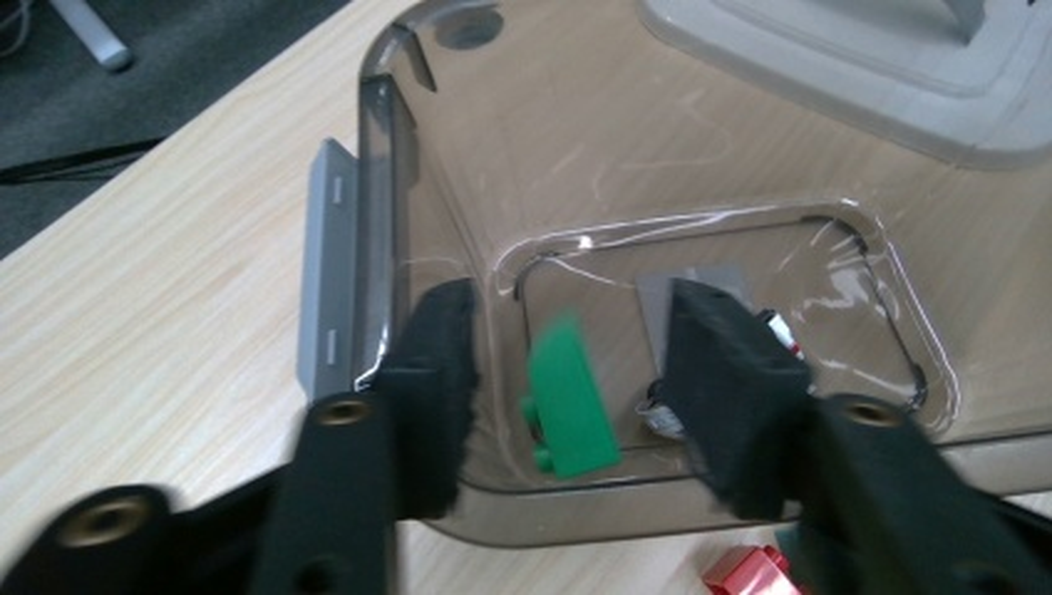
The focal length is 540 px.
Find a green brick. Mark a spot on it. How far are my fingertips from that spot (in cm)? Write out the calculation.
Where the fingertips would meet: pixel (571, 333), depth ≈ 11.4 cm
Green brick: pixel (571, 405), depth ≈ 23.4 cm
Ahead = object depth - fingertip depth = 23.4 - 11.4 = 12.0 cm
Right of the fingertips ≈ 1.1 cm
Down from the fingertips ≈ 3.9 cm
Total distance = √(ahead² + right² + down²) = √(12.0² + 1.1² + 3.9²) = 12.7 cm
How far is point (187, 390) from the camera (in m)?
0.261
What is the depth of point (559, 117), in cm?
31.3
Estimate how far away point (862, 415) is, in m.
0.069
